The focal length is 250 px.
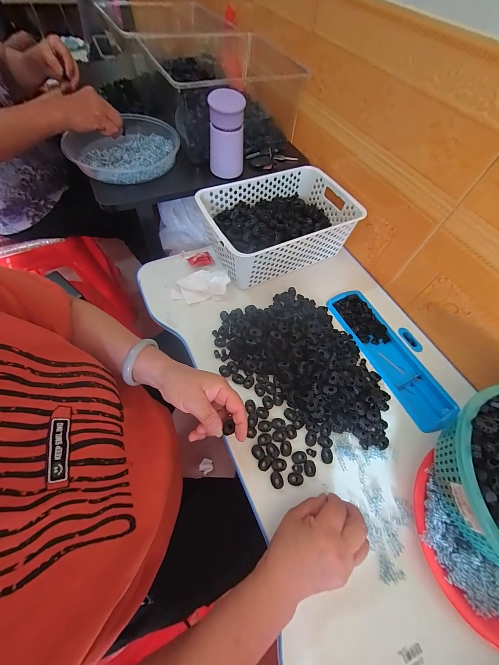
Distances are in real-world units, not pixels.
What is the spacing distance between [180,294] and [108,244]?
1.315m

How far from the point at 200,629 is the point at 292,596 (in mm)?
100

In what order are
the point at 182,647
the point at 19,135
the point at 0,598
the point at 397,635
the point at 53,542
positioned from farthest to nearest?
the point at 19,135
the point at 397,635
the point at 182,647
the point at 53,542
the point at 0,598

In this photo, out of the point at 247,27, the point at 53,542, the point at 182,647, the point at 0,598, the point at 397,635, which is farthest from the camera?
the point at 247,27

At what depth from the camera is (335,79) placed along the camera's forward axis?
0.517 metres

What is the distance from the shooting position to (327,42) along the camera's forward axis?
20.84 inches

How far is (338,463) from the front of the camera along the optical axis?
38.4cm

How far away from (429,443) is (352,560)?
0.235 meters

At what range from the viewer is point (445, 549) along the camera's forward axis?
32.0 cm

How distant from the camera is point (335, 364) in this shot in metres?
0.426

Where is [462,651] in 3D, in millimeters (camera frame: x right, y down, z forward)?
(247, 370, 293)

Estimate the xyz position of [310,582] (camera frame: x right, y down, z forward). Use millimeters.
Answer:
(65, 267, 270)

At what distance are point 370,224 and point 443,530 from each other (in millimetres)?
535

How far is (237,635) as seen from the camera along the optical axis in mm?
253

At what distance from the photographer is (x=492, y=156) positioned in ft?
1.104

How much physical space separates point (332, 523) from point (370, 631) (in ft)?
0.494

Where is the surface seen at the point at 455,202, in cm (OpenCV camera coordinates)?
(32.1, -20.3, 39.3)

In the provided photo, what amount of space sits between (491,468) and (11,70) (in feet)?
4.769

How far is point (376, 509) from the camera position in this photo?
1.175ft

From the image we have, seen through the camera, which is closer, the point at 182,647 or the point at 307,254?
the point at 182,647

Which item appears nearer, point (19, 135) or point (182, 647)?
point (182, 647)

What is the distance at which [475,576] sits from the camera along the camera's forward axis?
311mm

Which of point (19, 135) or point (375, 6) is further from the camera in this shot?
point (19, 135)
